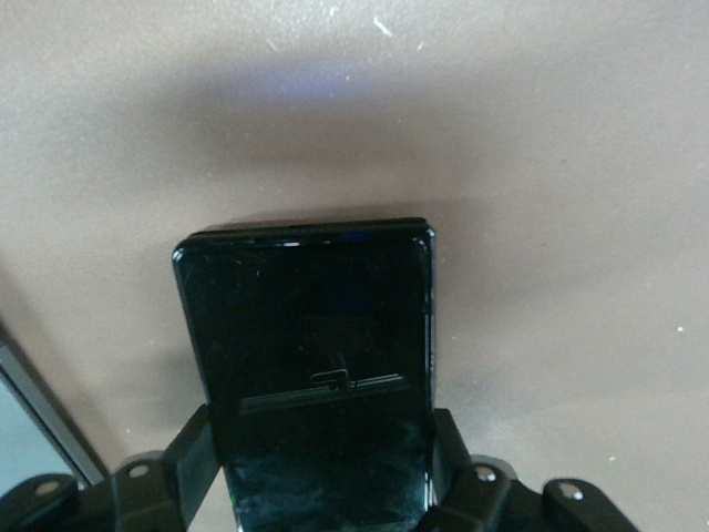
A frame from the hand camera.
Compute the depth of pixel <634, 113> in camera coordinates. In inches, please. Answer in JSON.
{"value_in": 4.5}
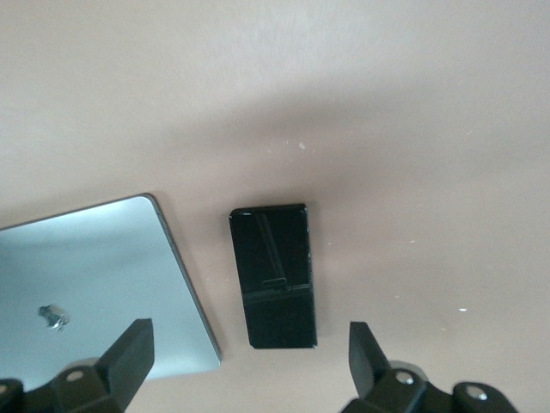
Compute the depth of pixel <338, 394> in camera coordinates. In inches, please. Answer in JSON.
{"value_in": 15.3}
